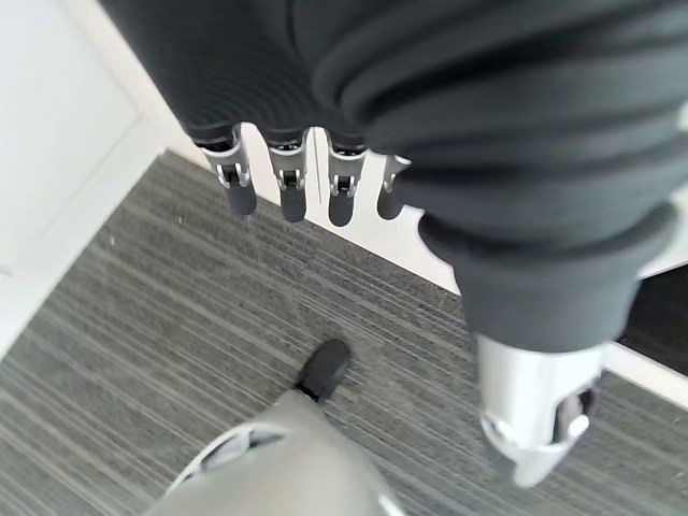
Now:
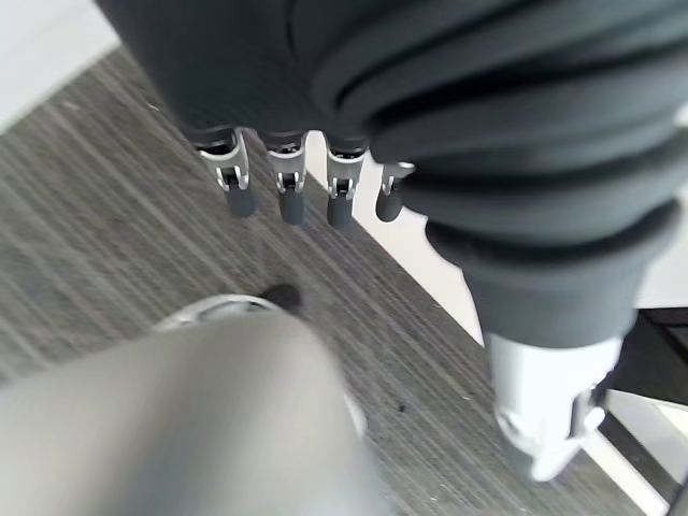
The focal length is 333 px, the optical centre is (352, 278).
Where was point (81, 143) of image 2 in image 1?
[125, 270]
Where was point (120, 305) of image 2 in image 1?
[187, 407]
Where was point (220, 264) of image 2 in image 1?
[267, 340]
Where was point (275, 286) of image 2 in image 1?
[323, 344]
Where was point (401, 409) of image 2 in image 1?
hidden
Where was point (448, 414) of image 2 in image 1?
hidden
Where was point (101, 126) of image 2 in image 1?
[139, 250]
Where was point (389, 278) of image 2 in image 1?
[434, 303]
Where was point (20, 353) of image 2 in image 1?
[107, 479]
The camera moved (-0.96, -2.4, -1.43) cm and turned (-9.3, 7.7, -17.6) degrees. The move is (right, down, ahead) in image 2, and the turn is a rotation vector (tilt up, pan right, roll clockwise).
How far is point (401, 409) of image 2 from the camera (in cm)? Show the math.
Same point in image 1: hidden, so can't triangulate
Depth ≈ 65.4 cm
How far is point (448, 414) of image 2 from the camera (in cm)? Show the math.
Same point in image 1: hidden, so can't triangulate
Depth ≈ 66.9 cm
